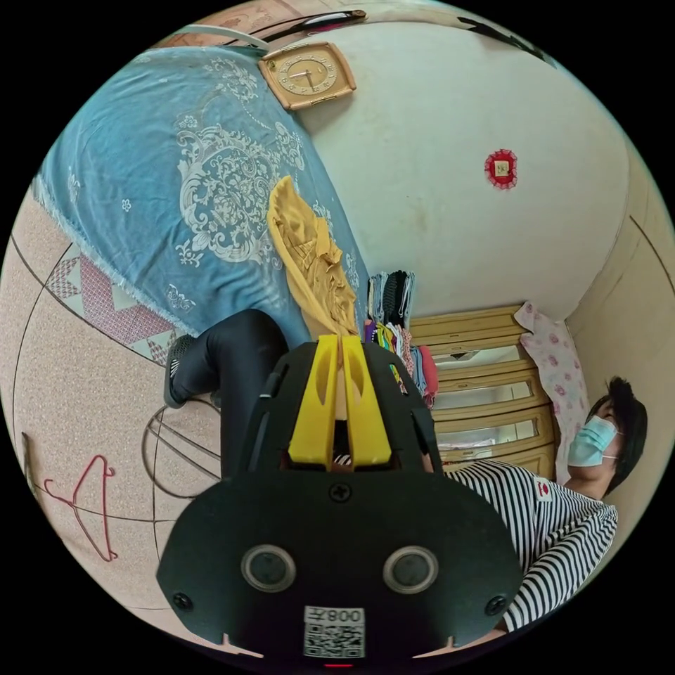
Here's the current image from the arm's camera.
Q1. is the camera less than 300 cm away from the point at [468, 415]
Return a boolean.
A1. true

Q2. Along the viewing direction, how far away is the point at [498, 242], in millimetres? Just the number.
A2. 1182

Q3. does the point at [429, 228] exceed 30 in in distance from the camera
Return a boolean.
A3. true

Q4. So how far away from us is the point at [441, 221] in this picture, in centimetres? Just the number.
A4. 113.8

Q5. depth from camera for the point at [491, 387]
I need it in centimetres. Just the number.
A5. 155.6

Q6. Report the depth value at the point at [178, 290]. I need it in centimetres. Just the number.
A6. 31.9

